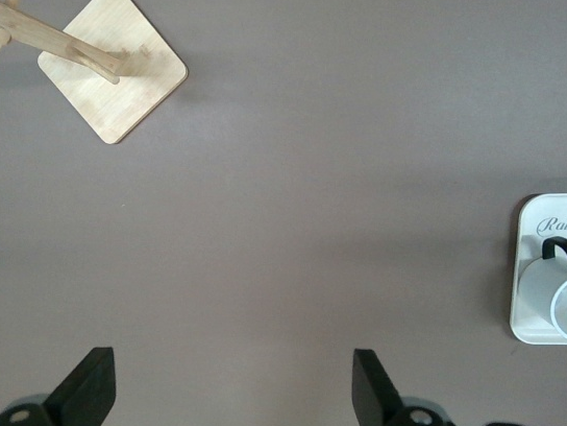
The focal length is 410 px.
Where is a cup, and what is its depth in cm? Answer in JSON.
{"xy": [552, 282], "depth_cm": 50.4}
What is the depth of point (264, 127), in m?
0.571
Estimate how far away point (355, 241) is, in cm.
58.9
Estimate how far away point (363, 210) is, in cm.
58.0
